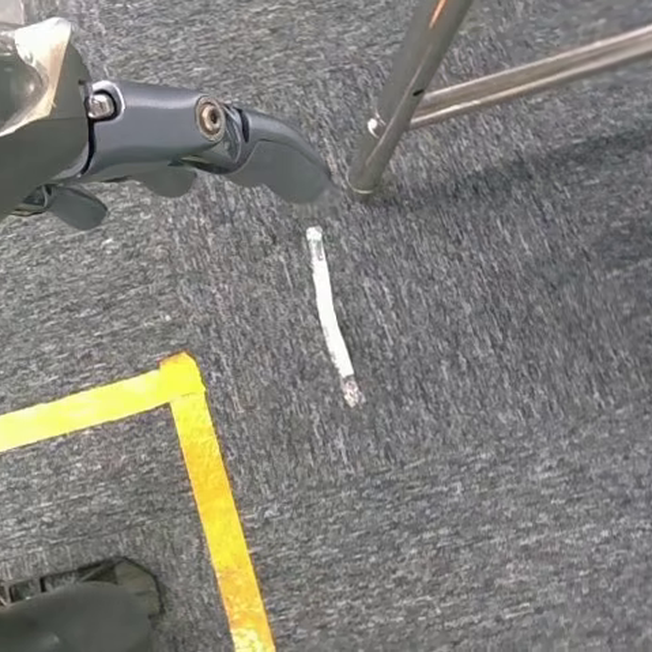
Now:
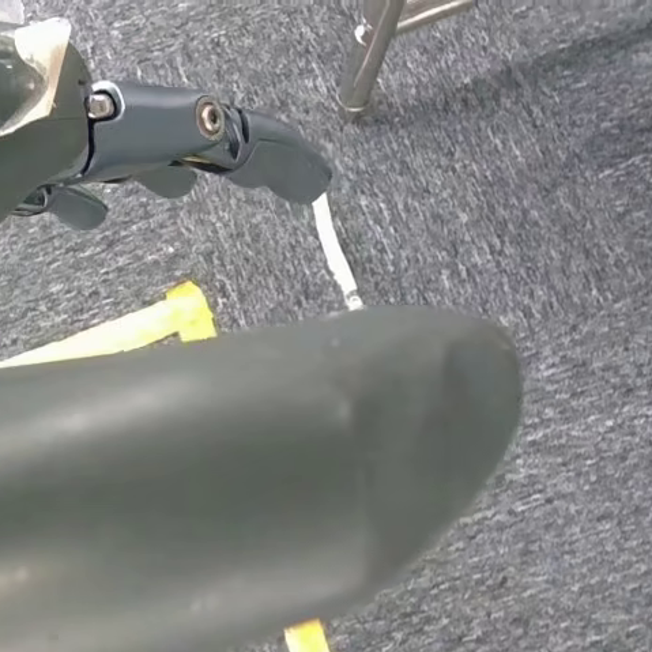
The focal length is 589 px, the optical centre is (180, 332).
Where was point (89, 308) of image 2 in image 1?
[80, 371]
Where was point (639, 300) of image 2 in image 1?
[641, 407]
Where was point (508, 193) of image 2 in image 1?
[513, 287]
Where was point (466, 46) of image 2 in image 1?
[479, 134]
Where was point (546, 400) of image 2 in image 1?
[540, 505]
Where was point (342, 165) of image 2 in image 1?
[347, 244]
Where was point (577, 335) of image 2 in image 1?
[576, 439]
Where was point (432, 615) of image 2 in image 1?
out of view
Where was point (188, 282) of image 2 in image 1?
[183, 353]
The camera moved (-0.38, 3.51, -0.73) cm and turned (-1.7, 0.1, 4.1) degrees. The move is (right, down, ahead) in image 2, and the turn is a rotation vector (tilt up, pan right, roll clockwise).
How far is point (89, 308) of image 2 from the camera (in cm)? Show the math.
Match in image 1: (80, 371)
Lens distortion: small
Corrected for the turn = (80, 371) rotated by (1.7, -0.1, -4.1) degrees = (82, 361)
Shift in y = 361 − 308 = 53 px
Pixels from centre = 361 − 332 = 29 px
Depth = (focal length × move down − pixels from centre × move ahead) / shift = (589 × 3.51 − 29 × (-0.73)) / 53 = (2067.39 − (-21.17)) / 53 = 2088.56 / 53 = 39.4 cm
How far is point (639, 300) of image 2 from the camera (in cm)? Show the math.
Match in image 1: (641, 407)
Lens distortion: too large to triangulate
Depth by eye ≈ 35.9 cm
